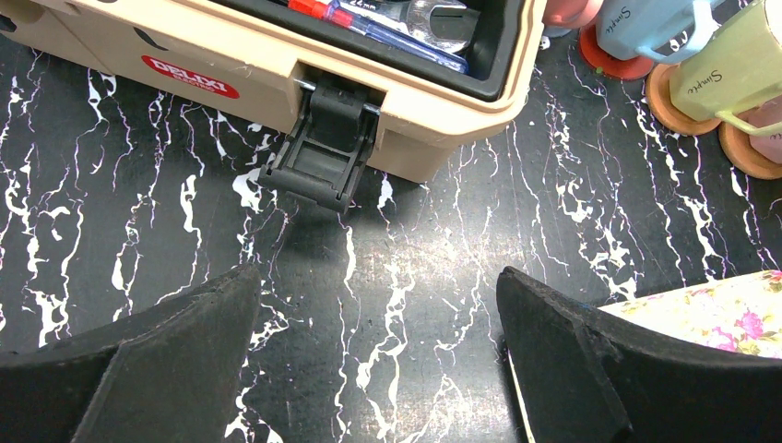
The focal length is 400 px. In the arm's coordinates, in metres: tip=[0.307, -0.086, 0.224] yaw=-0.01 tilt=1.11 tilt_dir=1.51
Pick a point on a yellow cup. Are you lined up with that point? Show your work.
Yellow cup: at (726, 80)
Where the gripper would land, going straight down: (354, 300)
Error right in the picture: about 0.325 m
Error up in the picture: about 0.192 m
Picture right, in the arm's axes = (cos(yaw), sin(yaw)) = (cos(-0.01), sin(-0.01)) = (1.000, -0.010)
Picture up, in the arm's axes = (-sin(yaw), cos(yaw)) = (0.010, 1.000)
Move = error right * picture right + error up * picture up = 0.325 * (1.000, -0.010) + 0.192 * (0.010, 1.000) = (0.327, 0.189) m
Target = tip + move = (0.307, -0.086) + (0.327, 0.189) = (0.634, 0.103) m
Distance to move = sqrt(0.327^2 + 0.189^2) = 0.378 m
Lined up (within 0.02 m)? 0.378 >= 0.02, so no
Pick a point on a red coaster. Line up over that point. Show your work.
Red coaster: at (622, 69)
Where the gripper would land, going straight down: (354, 300)
Error right in the picture: about 0.284 m
Error up in the picture: about 0.246 m
Picture right, in the arm's axes = (cos(yaw), sin(yaw)) = (cos(-0.01), sin(-0.01)) = (1.000, -0.010)
Picture up, in the arm's axes = (-sin(yaw), cos(yaw)) = (0.010, 1.000)
Move = error right * picture right + error up * picture up = 0.284 * (1.000, -0.010) + 0.246 * (0.010, 1.000) = (0.286, 0.243) m
Target = tip + move = (0.307, -0.086) + (0.286, 0.243) = (0.593, 0.157) m
Distance to move = sqrt(0.286^2 + 0.243^2) = 0.375 m
Lined up already (within 0.02 m)? 0.375 >= 0.02, so no
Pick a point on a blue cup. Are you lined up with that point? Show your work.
Blue cup: at (639, 23)
Where the gripper would land, going straight down: (354, 300)
Error right in the picture: about 0.256 m
Error up in the picture: about 0.252 m
Picture right, in the arm's axes = (cos(yaw), sin(yaw)) = (cos(-0.01), sin(-0.01)) = (1.000, -0.010)
Picture up, in the arm's axes = (-sin(yaw), cos(yaw)) = (0.010, 1.000)
Move = error right * picture right + error up * picture up = 0.256 * (1.000, -0.010) + 0.252 * (0.010, 1.000) = (0.259, 0.249) m
Target = tip + move = (0.307, -0.086) + (0.259, 0.249) = (0.566, 0.163) m
Distance to move = sqrt(0.259^2 + 0.249^2) = 0.359 m
Lined up (within 0.02 m)? 0.359 >= 0.02, so no
